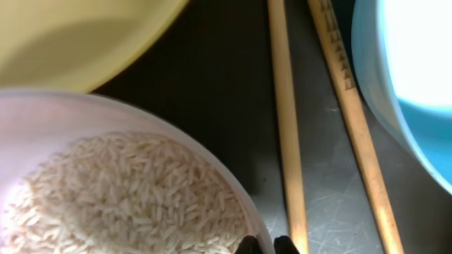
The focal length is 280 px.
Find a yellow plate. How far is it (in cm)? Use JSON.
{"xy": [66, 42], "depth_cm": 9.6}
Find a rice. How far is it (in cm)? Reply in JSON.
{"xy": [124, 229], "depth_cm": 10.8}
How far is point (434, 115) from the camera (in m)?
0.112
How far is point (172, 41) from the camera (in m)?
0.101
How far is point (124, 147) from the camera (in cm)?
10.5
